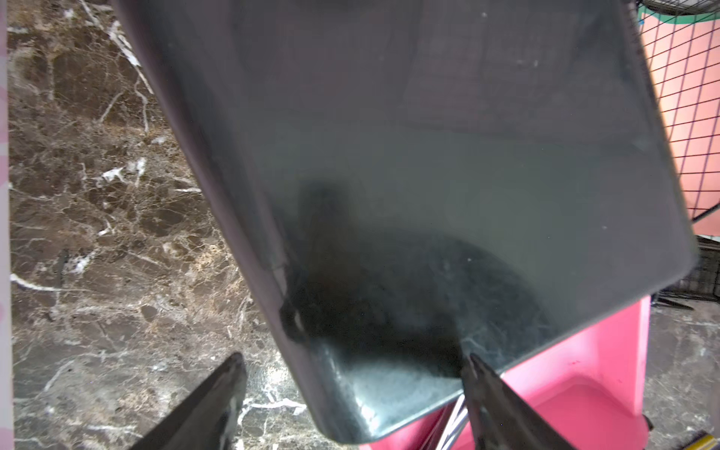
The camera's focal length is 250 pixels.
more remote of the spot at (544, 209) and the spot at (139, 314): spot at (139, 314)
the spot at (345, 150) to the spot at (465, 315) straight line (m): 0.077
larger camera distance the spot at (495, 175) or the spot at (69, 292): spot at (69, 292)
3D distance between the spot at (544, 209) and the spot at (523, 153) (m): 0.025
